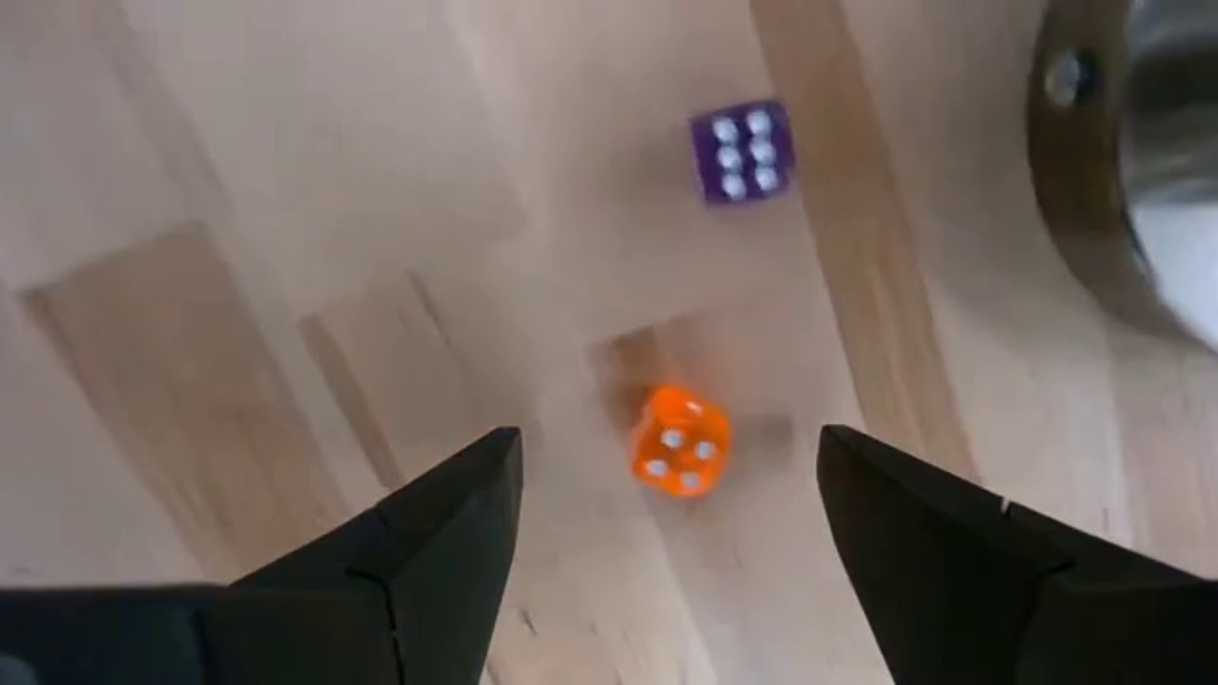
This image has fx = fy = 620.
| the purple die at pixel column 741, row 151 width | 1.6 centimetres. |
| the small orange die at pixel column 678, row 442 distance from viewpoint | 11.1 centimetres. |
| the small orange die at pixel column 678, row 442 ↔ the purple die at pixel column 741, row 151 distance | 5.1 centimetres. |
